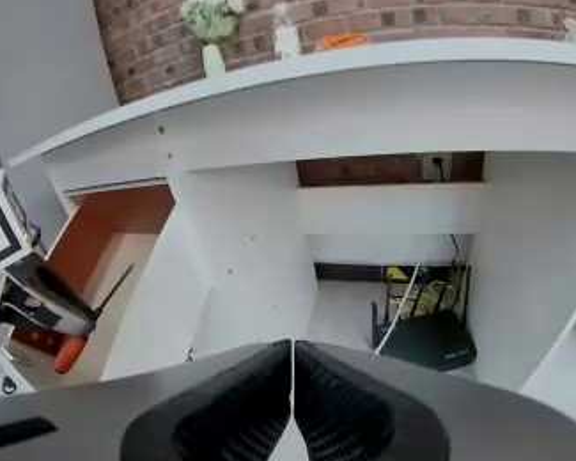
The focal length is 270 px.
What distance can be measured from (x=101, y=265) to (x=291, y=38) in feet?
2.21

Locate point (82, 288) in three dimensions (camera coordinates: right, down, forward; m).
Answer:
(-0.400, 0.116, 0.450)

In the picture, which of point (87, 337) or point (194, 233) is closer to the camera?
point (87, 337)

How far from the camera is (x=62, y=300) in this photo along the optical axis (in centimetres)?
23.8

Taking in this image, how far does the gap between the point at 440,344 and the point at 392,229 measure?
35.3 centimetres

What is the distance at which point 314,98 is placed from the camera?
0.716 feet

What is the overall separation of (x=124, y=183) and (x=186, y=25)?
2.233ft

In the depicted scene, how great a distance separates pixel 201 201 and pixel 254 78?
23.0cm

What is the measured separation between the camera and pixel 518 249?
418 mm

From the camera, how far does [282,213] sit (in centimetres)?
64.7

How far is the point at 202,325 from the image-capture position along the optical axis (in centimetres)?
38.4

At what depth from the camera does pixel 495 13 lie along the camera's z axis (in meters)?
0.45

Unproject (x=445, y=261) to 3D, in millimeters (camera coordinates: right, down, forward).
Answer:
(514, 106, 798)

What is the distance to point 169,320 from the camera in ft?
1.04

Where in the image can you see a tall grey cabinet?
[22, 70]

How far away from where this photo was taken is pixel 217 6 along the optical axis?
0.56 meters

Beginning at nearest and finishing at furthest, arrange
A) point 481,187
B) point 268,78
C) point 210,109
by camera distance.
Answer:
point 268,78
point 210,109
point 481,187

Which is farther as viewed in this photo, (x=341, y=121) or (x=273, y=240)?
(x=273, y=240)
